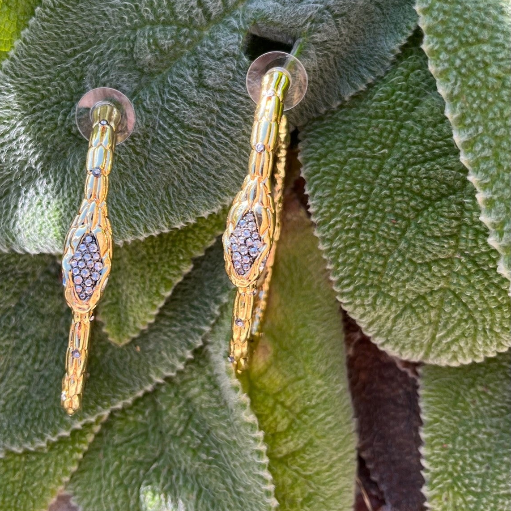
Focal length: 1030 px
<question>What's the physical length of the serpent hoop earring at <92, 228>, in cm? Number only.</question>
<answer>5.1</answer>
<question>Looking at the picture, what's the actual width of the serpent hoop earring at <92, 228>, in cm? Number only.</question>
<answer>0.7</answer>
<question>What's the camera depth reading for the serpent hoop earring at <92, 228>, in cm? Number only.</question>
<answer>16.1</answer>
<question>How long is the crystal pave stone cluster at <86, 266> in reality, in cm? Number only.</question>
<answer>1.0</answer>
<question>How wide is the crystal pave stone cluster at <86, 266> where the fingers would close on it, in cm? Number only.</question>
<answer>0.5</answer>
